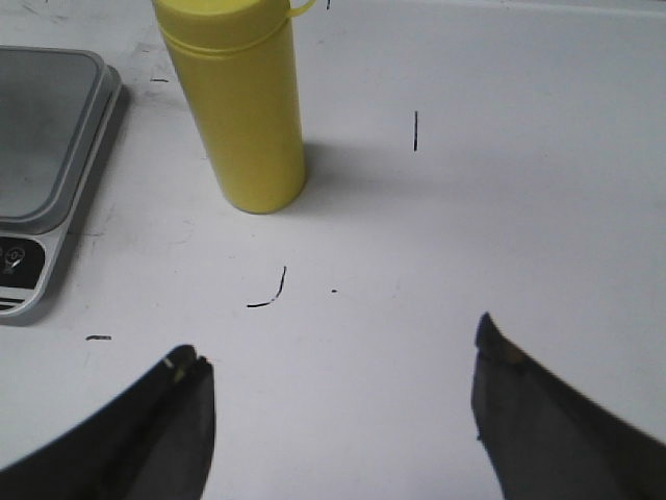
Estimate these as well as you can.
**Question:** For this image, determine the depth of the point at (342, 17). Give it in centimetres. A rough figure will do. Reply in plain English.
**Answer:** I'd estimate 46 centimetres.

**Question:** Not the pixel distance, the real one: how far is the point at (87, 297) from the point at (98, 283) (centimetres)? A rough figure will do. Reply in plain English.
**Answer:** roughly 1 centimetre

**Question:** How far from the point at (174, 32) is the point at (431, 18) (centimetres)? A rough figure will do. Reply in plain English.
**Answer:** Somewhere around 29 centimetres.

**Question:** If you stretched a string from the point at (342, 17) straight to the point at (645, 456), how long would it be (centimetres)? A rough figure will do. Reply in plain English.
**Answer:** The distance is about 45 centimetres.

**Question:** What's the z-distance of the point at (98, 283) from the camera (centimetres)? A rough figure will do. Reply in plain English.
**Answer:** Around 34 centimetres.

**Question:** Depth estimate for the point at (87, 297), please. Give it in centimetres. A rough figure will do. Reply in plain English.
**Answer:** Depth: 34 centimetres.

